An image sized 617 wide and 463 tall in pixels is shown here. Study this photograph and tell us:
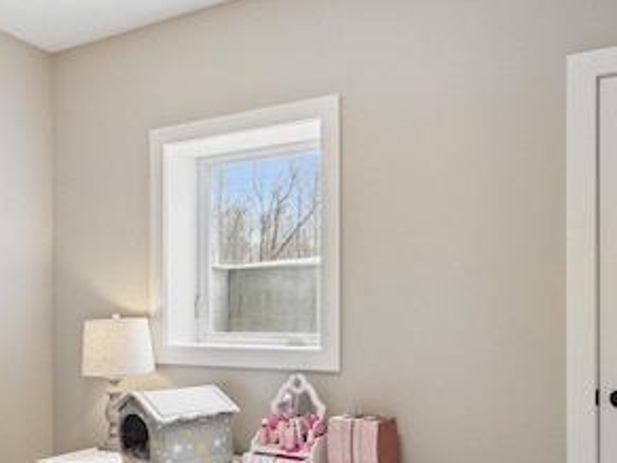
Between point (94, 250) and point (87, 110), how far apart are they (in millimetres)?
745

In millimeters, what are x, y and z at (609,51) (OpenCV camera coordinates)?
(984, -580, 2393)

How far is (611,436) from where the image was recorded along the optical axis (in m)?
2.25

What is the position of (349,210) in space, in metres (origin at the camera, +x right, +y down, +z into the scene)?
(0.16, -0.08, 2.77)

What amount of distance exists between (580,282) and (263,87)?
155 centimetres

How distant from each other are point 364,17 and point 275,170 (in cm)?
80

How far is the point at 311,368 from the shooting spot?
2758 millimetres

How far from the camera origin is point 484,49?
8.54 feet

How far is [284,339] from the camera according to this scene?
3072mm

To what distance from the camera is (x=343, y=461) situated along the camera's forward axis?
2424 millimetres

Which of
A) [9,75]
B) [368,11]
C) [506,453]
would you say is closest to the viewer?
[506,453]

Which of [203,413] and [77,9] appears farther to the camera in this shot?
[77,9]

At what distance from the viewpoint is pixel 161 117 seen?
10.8 feet

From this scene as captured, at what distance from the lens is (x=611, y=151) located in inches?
92.8

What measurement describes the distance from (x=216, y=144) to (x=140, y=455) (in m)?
1.50

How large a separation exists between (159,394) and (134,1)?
1803 millimetres

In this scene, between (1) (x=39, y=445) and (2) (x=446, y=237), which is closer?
(2) (x=446, y=237)

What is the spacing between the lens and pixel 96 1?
3112mm

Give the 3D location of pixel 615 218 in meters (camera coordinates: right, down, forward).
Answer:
(1.01, -0.03, 2.33)

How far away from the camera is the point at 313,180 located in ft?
10.4

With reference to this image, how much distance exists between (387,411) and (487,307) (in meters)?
0.56

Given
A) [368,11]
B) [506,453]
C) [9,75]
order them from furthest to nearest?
[9,75] > [368,11] > [506,453]

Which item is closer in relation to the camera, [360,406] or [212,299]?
[360,406]
